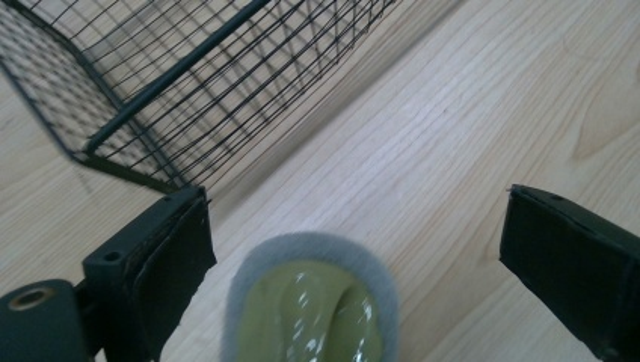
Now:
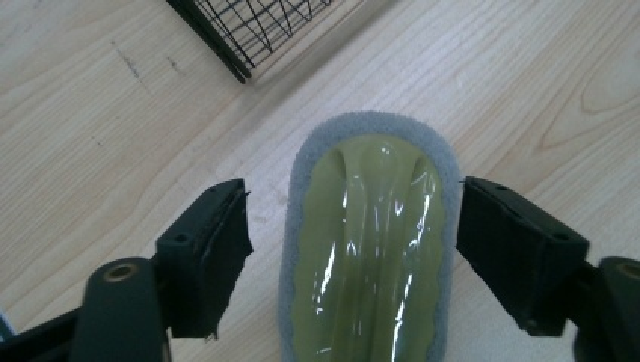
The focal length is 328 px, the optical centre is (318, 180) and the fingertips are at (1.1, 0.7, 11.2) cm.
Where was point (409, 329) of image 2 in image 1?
out of view
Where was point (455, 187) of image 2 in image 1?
[393, 312]
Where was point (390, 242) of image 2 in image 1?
out of view
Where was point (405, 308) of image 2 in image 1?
out of view
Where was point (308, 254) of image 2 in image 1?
out of view
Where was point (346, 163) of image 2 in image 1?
[267, 300]
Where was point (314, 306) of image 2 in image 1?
out of view
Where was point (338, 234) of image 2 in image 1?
out of view
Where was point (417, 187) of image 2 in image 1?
[345, 319]
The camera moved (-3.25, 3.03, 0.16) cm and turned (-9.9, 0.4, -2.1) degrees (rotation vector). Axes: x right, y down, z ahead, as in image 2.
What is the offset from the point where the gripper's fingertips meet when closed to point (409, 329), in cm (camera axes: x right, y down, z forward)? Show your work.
Same point in image 1: out of view, so can't triangulate
Estimated depth ≈ 12.3 cm
Right of the camera = (x - centre x) · depth / focal length = (409 - 318) · 12.3 / 328 = 3.4 cm
Down from the camera = (y - centre y) · depth / focal length = (329 - 180) · 12.3 / 328 = 5.6 cm
From the fingertips = (right, down, depth) - fingertips = (3.4, 5.6, 12.3) - (1.1, 0.7, 11.2) = (2.3, 4.9, 1.1) cm
Is that point where the fingertips would close? no
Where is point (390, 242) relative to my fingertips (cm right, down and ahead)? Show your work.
Same point in image 1: out of view, so can't triangulate
Estimated depth ≈ 12.2 cm
Right of the camera = (x - centre x) · depth / focal length = (390 - 318) · 12.2 / 328 = 2.7 cm
Down from the camera = (y - centre y) · depth / focal length = (242 - 180) · 12.2 / 328 = 2.3 cm
From the fingertips = (right, down, depth) - fingertips = (2.7, 2.3, 12.2) - (1.1, 0.7, 11.2) = (1.6, 1.6, 1.0) cm
Is that point where the fingertips would close? no
